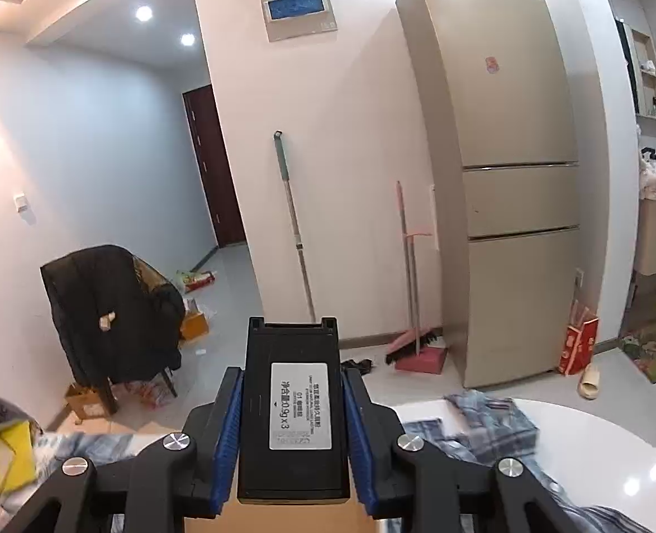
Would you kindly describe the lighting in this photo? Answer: The room is brightly and fairly evenly lit, with ceiling lights on at the upper left.
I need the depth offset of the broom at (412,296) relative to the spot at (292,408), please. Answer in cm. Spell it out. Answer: one hundred thirty-eight centimetres
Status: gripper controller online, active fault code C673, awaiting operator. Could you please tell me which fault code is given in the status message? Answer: Fault code C673
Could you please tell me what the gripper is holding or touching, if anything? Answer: The gripper has a black rectangular object with a white printed label between its jaws.
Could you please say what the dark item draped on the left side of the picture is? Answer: It is a black jacket hung over a chair.
